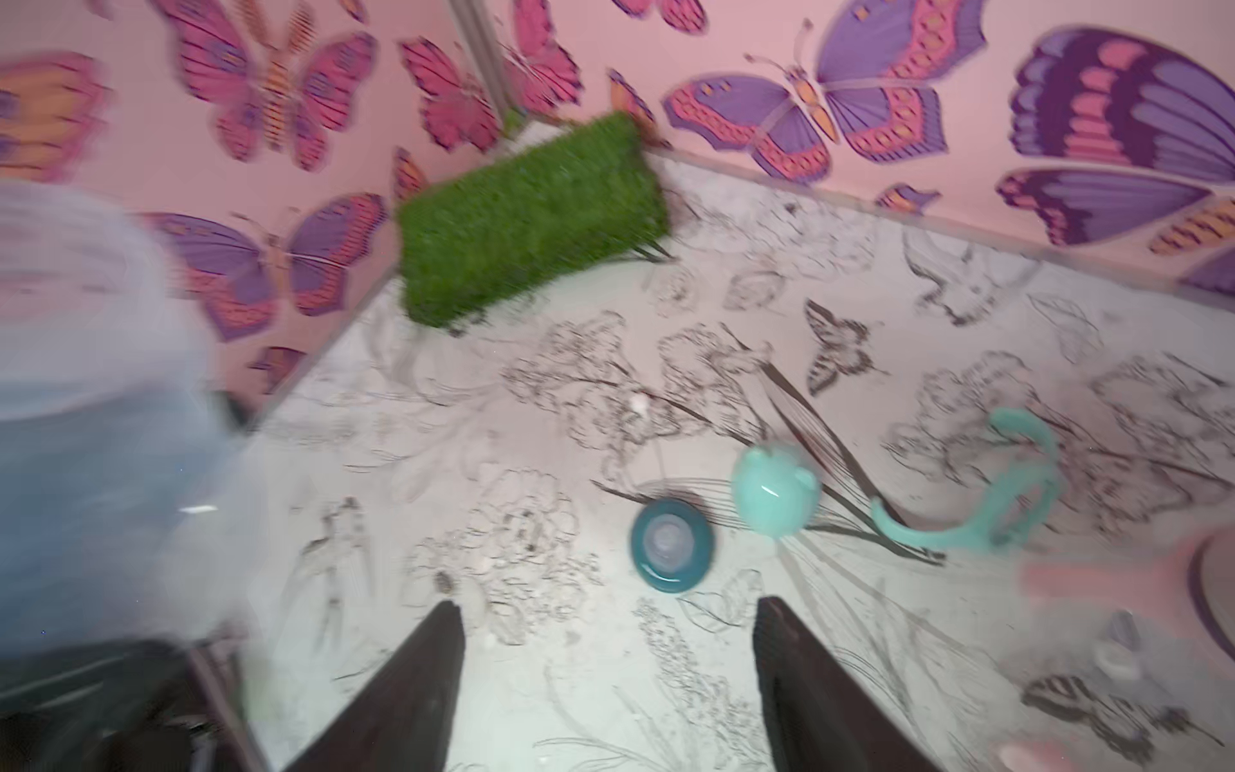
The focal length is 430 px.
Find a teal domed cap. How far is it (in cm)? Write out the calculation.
Position in the image: (778, 489)
Edge pixels: (742, 519), (802, 463)
Apparent size = sqrt((802 - 742)^2 + (519 - 463)^2) = 82 px
True size ≈ 6.2 cm
Depth = focal length * true size / apparent size = 430 * 6.2 / 82 = 32.5 cm
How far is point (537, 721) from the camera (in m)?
0.33
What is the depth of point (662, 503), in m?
0.36
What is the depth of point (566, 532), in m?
0.39
